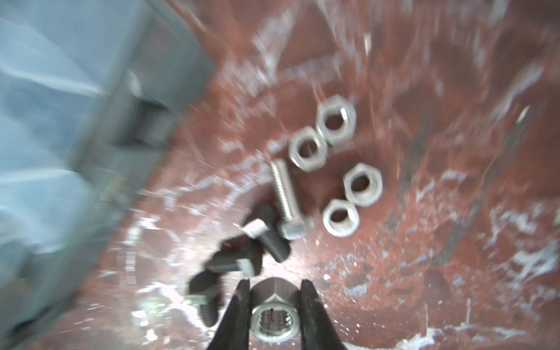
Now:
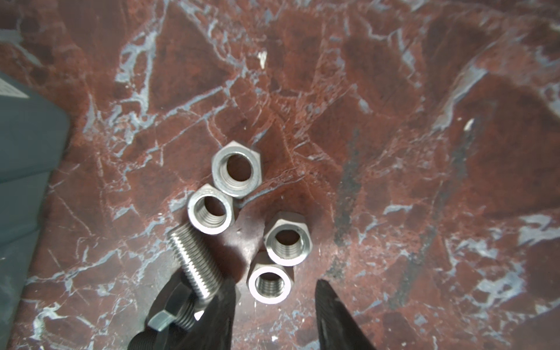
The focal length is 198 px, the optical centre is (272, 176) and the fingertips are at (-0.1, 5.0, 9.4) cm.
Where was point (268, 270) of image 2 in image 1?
[342, 208]
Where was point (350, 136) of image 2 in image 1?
[424, 111]
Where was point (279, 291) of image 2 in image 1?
[346, 227]
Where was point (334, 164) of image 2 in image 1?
[407, 131]
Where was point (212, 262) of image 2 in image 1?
[296, 194]
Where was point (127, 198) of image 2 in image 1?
[237, 135]
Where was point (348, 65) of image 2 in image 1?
[432, 57]
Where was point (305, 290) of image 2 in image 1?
[362, 237]
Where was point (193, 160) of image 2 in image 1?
[296, 113]
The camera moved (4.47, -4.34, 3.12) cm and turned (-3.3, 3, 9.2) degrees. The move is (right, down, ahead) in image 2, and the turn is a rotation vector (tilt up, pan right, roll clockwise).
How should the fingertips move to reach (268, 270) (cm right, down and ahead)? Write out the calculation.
In image 1: (342, 208)
Lens distortion: small
With the camera's turn undone = (342, 208) rotated by (3.3, -3, -9.2) degrees = (333, 186)
Disparity in y = 186 - 270 = -84 px
Pixels from centre = 186 - 176 = 10 px
Depth = (focal length * move down - pixels from centre * move ahead) / disparity = (198 * (-4.34) - 10 * 3.12) / (-84) = (-859.32 - 31.2) / (-84) = -890.52 / (-84) = 10.6 cm
Right of the camera ~ -0.2 cm
Down from the camera ~ 4.7 cm
Offset = (right, down, depth) - fingertips = (-0.2, 4.7, 10.6) - (-0.1, 5.0, 9.4) = (-0.1, -0.3, 1.2) cm
Between the fingers? maybe
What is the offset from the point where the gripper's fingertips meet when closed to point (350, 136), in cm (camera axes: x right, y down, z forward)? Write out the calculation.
In image 1: (424, 111)
Lens distortion: small
With the camera's turn undone = (424, 111) rotated by (3.3, -3, -9.2) degrees = (399, 78)
Disparity in y = 78 - 136 = -58 px
Pixels from centre = 78 - 176 = -98 px
Depth = (focal length * move down - pixels from centre * move ahead) / disparity = (198 * (-4.34) - (-98) * 3.12) / (-58) = (-859.32 - (-305.76)) / (-58) = -553.56 / (-58) = 9.5 cm
Right of the camera = (x - centre x) * depth / focal length = (350 - 272) * 9.5 / 198 = 3.7 cm
Down from the camera = (y - centre y) * depth / focal length = (136 - 176) * 9.5 / 198 = -1.9 cm
Offset = (right, down, depth) - fingertips = (3.7, -1.9, 9.5) - (-0.1, 5.0, 9.4) = (3.8, -6.9, 0.1) cm
Between the fingers? no
